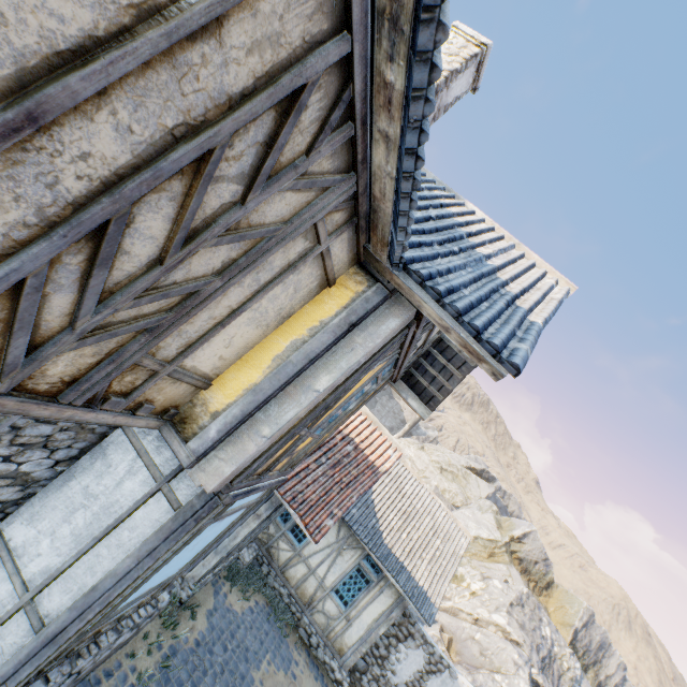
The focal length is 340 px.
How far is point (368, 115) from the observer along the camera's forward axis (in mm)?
2354

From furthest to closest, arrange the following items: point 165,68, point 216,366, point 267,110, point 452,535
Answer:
point 452,535 → point 216,366 → point 267,110 → point 165,68

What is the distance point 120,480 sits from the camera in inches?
161

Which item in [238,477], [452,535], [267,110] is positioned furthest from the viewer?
[452,535]

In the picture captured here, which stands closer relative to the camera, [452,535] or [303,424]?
[303,424]

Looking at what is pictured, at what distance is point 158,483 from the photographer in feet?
13.2

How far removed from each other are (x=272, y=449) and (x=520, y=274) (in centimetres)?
443

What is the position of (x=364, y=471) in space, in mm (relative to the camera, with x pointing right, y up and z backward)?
(581, -3562, -9539)

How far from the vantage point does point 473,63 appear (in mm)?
6719

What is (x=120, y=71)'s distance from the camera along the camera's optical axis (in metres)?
1.30

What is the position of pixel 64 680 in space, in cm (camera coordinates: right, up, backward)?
(-339, -409, -418)

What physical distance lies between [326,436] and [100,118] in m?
6.33

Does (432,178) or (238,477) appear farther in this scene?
(432,178)

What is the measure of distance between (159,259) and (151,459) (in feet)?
9.90

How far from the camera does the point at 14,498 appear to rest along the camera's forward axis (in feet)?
12.7

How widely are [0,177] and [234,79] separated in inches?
41.6

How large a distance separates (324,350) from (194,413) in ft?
5.08

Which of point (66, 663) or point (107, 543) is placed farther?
point (66, 663)

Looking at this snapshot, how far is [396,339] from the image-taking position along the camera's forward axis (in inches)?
167

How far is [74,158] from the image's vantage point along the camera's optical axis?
1.43m

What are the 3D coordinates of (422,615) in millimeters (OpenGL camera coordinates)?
(2530, -8726, -11016)

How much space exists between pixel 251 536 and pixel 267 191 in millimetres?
10324

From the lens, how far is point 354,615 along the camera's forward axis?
37.6 feet
